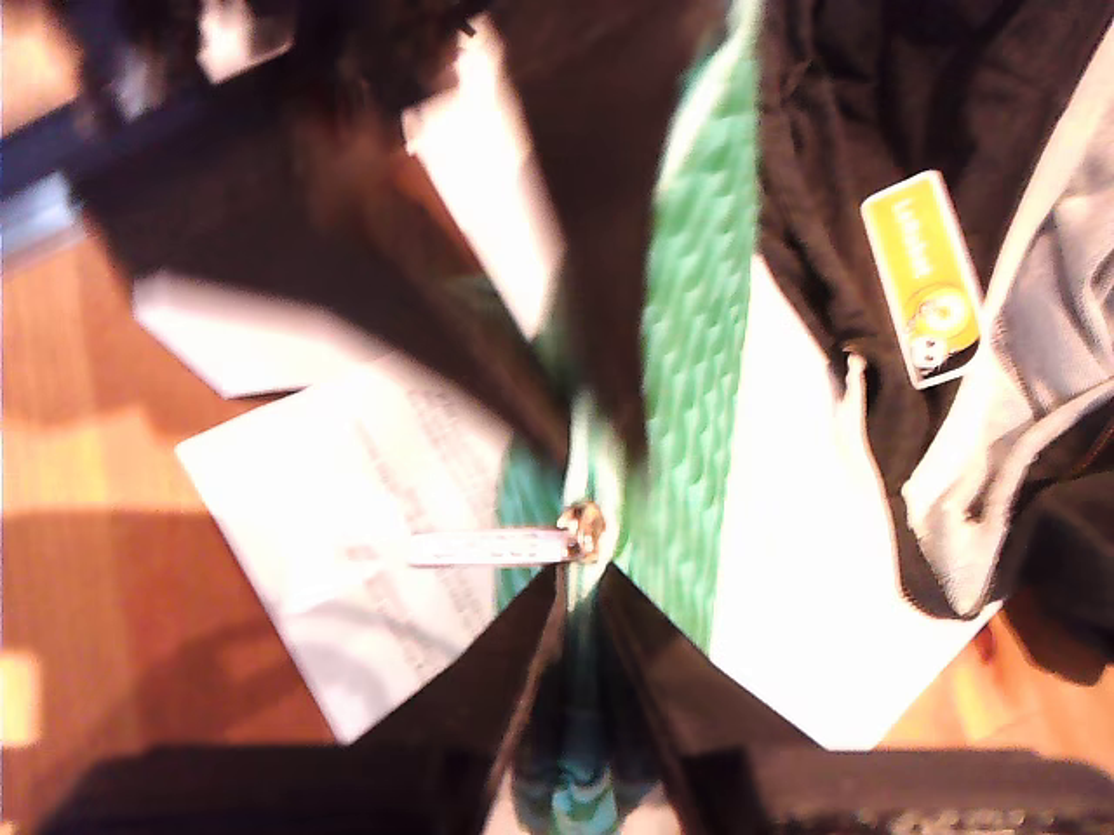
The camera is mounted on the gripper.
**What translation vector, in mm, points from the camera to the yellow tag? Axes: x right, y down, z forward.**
(166, -67, 368)

